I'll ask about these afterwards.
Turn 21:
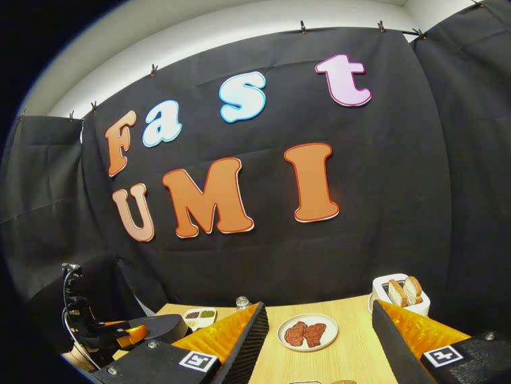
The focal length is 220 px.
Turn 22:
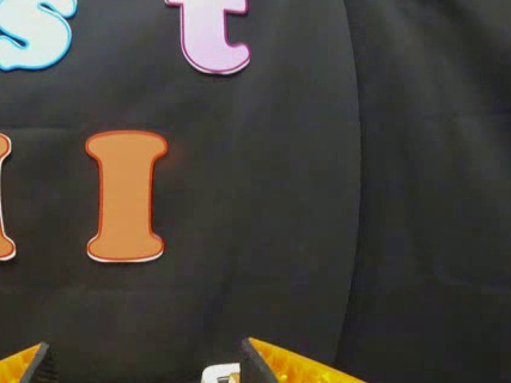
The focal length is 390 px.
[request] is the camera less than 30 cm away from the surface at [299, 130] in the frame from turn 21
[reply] nope
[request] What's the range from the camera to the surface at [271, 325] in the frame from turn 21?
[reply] about 63.8 cm
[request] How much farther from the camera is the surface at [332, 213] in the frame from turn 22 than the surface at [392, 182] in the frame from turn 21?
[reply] 24.6 cm
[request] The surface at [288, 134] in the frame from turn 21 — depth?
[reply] about 73.3 cm
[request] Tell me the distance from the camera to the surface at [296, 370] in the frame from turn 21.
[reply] about 38.3 cm
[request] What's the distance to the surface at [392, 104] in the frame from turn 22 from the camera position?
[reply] about 84.7 cm
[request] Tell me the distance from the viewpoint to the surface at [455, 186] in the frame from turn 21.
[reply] about 55.3 cm
